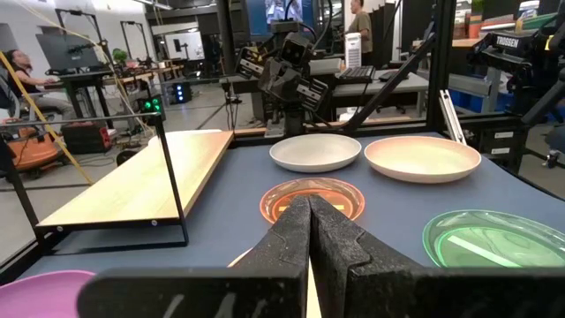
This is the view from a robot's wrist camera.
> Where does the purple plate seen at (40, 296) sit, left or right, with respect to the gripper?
Left.
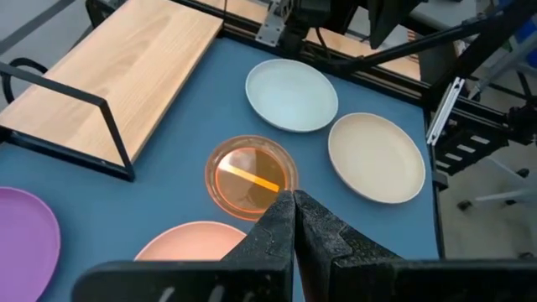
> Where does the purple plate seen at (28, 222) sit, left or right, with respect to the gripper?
Left.
